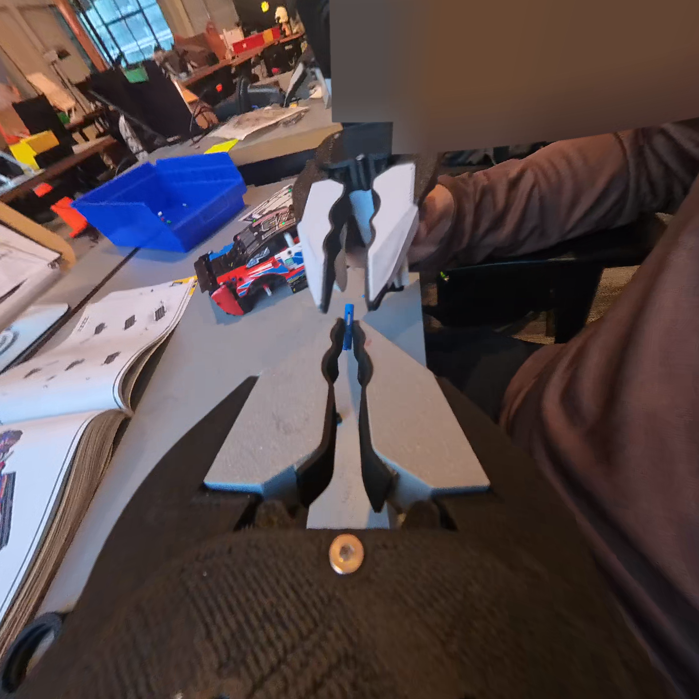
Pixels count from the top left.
Compute the depth of the grey table at (x=212, y=351) in camera coordinates. No need to be exact. Answer in a sentence.

The grey table at (x=212, y=351) lies at roughly 361 millimeters from the camera.

Work out how far the blue bin at (x=162, y=204) is from the camera's viewpoint. No need to be exact. Answer in a sentence.

In camera coordinates, the blue bin at (x=162, y=204) has a depth of 750 millimeters.

How far back is the spot at pixel (x=557, y=367) relative to the spot at pixel (x=367, y=279), as seen by the camera? No need to be exact. Answer in a sentence.

Depth-wise, the spot at pixel (x=557, y=367) exceeds the spot at pixel (x=367, y=279) by 91 millimeters.

Looking at this photo, what's the depth of the spot at pixel (x=39, y=248)? No need to be exact. Answer in a sentence.

Relative to the camera, the spot at pixel (x=39, y=248) sits at a depth of 473 millimeters.

how far away is the spot at pixel (x=354, y=336) from the camera in this shot
No need to be exact. Answer in a sentence.

In this image, the depth of the spot at pixel (x=354, y=336) is roughly 127 millimeters.

is the camera less than 400 millimeters away from the spot at pixel (x=83, y=525)

Yes.

What's the depth to the spot at pixel (x=265, y=49)? No need to be exact. Answer in a sentence.

The photo places the spot at pixel (x=265, y=49) at a depth of 4087 millimeters.

